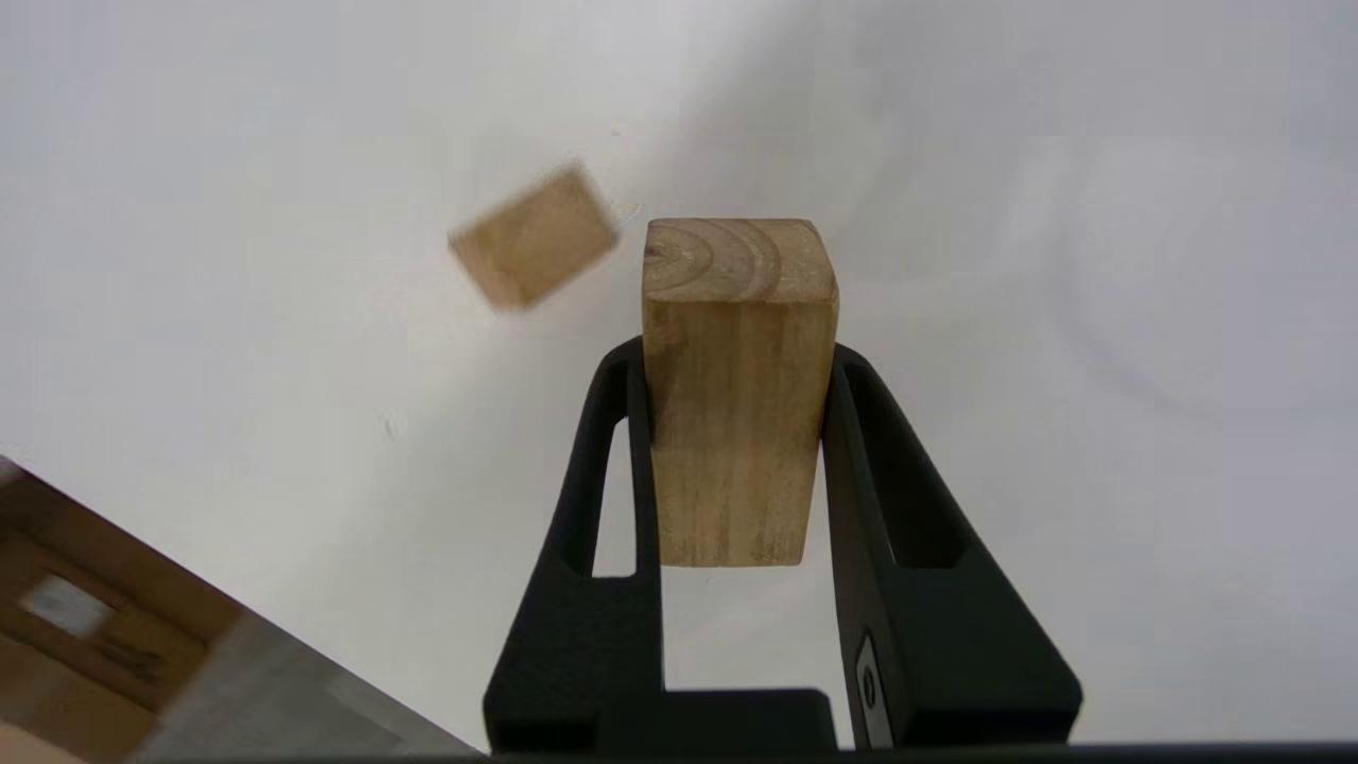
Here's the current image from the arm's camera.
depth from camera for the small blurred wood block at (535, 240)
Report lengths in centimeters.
19.2

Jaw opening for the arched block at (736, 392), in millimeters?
28

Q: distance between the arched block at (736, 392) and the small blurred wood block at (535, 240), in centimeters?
10.7

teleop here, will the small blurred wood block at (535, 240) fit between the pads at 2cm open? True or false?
False.

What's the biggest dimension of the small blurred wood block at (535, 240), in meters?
0.047

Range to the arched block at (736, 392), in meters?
0.109

